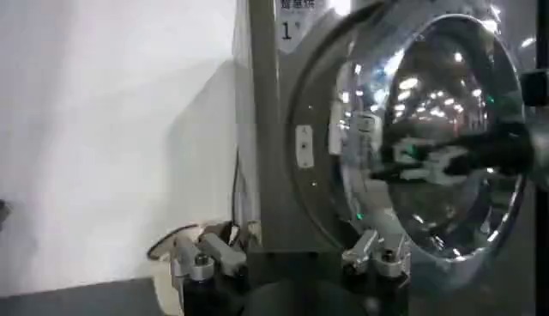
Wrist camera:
1. Quick one: depth of the spot at pixel (49, 120)?
A. 20.2 inches
B. 4.5 inches
C. 9.5 inches
D. 43.0 inches
D
2. Can you measure the spot at pixel (57, 109) to the spot at pixel (88, 205)?
A. 3.5 inches
B. 15.5 inches
C. 32.6 inches
D. 7.4 inches
B
3. Please tell me the depth of the spot at pixel (88, 205) as seen from the camera.
A. 43.9 inches
B. 82.8 inches
C. 294.2 inches
D. 156.1 inches
A
4. At what distance from the camera does the spot at pixel (341, 215) appear?
A. 39.7 inches
B. 22.5 inches
B
5. Depth estimate for the spot at pixel (57, 109), please.
A. 18.6 inches
B. 43.2 inches
C. 65.9 inches
D. 28.4 inches
B
